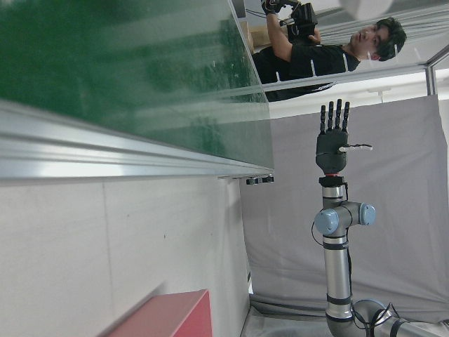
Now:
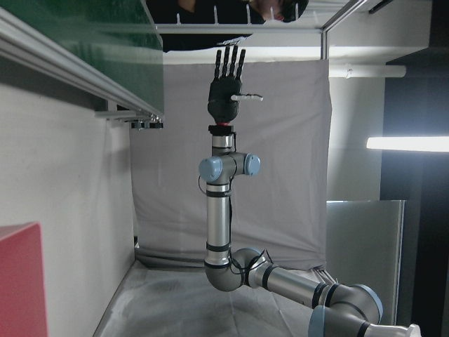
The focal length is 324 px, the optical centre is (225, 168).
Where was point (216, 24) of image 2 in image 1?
[314, 76]
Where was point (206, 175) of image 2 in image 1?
[323, 228]
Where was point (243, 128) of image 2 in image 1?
[351, 173]
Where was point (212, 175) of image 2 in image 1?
[329, 229]
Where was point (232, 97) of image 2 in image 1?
[340, 149]
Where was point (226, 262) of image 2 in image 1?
[350, 315]
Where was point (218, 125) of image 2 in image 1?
[327, 176]
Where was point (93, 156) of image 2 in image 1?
[218, 213]
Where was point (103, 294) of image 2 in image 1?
out of view
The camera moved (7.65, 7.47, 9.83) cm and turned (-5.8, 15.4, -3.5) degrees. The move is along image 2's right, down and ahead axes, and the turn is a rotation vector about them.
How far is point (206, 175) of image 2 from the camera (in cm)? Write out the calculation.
In image 1: (323, 228)
Lens distortion: small
Without the rotation = (323, 228) rotated by (5.8, -15.4, 3.5) degrees = (230, 196)
Shift in x = 230 - 206 = 24 px
Pixels from centre = 230 - 225 = 5 px
Depth = (focal length * move right - pixels from centre * move ahead) / shift = (324 * 7.65 - 5 * 9.83) / 24 = (2478.6 - 49.15) / 24 = 2429.45 / 24 = 101.2 cm
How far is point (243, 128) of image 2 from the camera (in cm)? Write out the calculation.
In image 1: (351, 173)
Lens distortion: small
Without the rotation = (351, 173) rotated by (5.8, -15.4, 3.5) degrees = (259, 145)
Shift in y = 145 - 128 = 17 px
Pixels from centre = 145 - 168 = -23 px
Depth = (focal length * move down - pixels from centre * move ahead) / shift = (324 * 7.47 - (-23) * 9.83) / 17 = (2420.28 - (-226.09)) / 17 = 2646.37 / 17 = 155.7 cm
